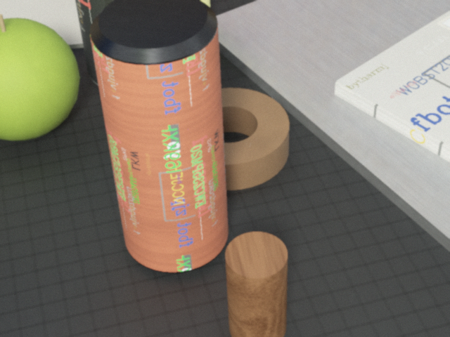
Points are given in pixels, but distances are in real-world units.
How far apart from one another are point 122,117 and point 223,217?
0.085 meters

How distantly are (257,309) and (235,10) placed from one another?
0.903 feet

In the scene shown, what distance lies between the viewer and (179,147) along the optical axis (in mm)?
369

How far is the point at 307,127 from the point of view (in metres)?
0.506

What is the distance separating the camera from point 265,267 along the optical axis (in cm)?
36.2

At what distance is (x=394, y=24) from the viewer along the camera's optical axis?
22.39 inches

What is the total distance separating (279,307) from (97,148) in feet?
0.566

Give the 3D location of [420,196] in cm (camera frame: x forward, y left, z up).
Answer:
(45.0, -10.2, -1.5)

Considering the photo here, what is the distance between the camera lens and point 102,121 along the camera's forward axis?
51.8cm

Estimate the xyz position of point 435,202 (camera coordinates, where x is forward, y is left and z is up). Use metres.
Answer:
(0.446, -0.109, -0.018)

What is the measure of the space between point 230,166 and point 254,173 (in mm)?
15

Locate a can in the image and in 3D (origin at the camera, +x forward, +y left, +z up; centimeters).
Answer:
(164, 128), at (36.0, 2.5, 1.7)

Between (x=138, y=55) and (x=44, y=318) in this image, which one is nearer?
(x=138, y=55)

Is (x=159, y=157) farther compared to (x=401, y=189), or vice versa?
(x=401, y=189)

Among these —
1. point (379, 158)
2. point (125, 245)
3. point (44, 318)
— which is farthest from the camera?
point (379, 158)

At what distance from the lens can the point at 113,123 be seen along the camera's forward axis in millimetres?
369

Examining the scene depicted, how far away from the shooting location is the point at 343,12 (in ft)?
1.910

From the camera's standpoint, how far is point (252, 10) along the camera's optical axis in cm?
58.8
